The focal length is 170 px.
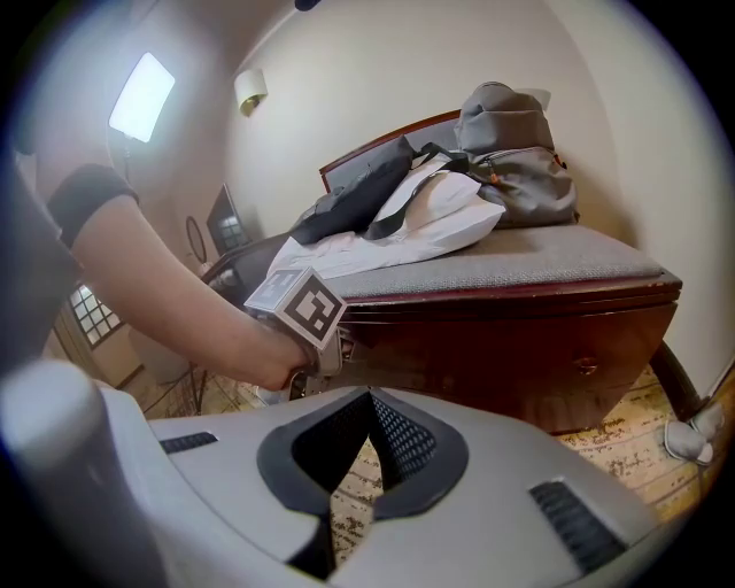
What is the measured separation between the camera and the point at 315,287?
0.181m

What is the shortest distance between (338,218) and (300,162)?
67.4 centimetres

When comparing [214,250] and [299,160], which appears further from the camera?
[214,250]

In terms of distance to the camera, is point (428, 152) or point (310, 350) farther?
point (428, 152)

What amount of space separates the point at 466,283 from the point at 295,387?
244 millimetres

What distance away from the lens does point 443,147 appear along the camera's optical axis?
19.03 inches

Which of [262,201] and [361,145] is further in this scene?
[262,201]

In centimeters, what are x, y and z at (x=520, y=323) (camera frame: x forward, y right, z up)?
(17.9, 19.4, -3.1)

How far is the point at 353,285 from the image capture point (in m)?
0.328

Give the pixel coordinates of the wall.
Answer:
[459, 56]

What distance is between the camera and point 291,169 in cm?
83.0

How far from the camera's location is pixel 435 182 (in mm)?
276

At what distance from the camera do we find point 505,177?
11.41 inches

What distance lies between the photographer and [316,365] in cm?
18.1

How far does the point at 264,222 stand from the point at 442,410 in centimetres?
149.5

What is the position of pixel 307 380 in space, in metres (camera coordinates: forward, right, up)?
(0.182, -0.069, -0.093)

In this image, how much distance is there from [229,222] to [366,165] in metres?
1.193

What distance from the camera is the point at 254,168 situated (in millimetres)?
938
